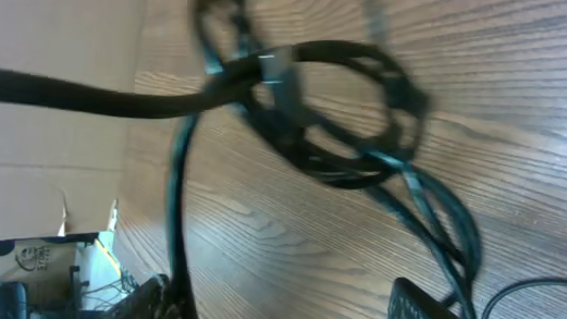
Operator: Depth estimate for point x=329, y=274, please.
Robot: 0.381 meters
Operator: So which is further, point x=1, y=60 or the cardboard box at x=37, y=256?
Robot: the cardboard box at x=37, y=256
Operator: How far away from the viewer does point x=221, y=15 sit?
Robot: 0.555 meters
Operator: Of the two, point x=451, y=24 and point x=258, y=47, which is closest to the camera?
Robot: point x=451, y=24
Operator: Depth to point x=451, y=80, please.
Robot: 0.301 meters
